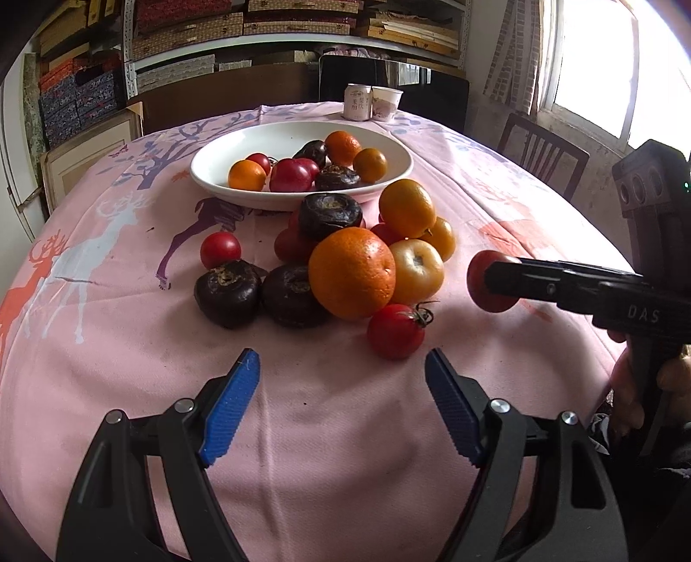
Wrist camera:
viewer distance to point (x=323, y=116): 54 cm.
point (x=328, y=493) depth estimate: 9 cm.
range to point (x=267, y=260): 19 cm.
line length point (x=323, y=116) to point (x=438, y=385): 63 cm.
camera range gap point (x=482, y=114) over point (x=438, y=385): 116 cm.
